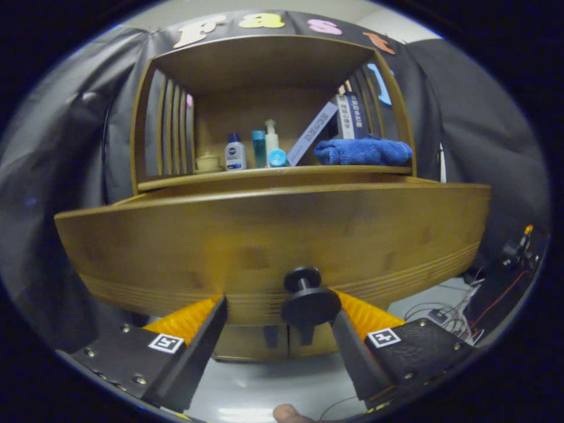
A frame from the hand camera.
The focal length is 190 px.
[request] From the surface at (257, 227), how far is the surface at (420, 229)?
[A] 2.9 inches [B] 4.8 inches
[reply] B
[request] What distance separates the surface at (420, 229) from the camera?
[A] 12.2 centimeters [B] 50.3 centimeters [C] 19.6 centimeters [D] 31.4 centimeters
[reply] A
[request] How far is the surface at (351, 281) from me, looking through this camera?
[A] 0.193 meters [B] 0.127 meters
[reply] B
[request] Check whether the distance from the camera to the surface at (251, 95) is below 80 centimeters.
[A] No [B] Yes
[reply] B
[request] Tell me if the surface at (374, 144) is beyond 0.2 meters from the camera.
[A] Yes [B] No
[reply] A
